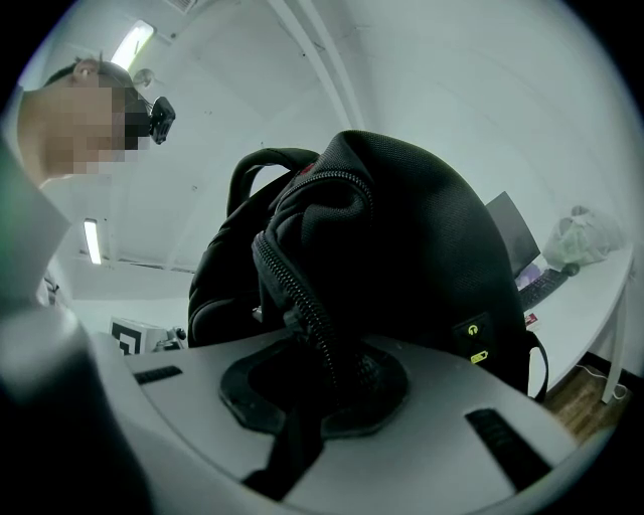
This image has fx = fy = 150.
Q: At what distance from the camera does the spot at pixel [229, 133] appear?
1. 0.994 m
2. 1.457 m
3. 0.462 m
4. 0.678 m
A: 2. 1.457 m
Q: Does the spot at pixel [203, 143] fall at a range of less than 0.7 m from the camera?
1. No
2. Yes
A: 1. No
